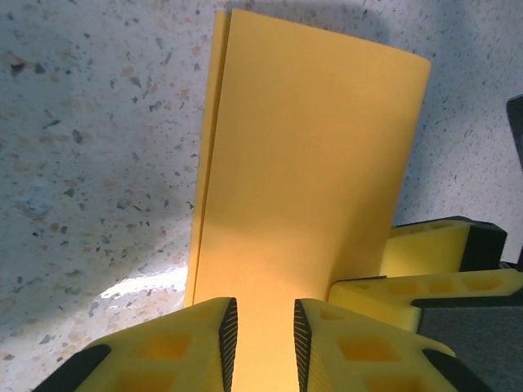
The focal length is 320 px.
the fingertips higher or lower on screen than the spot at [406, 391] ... higher
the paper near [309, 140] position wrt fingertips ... 1 centimeter right, 4 centimeters up, 4 centimeters forward
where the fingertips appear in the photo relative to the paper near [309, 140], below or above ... below
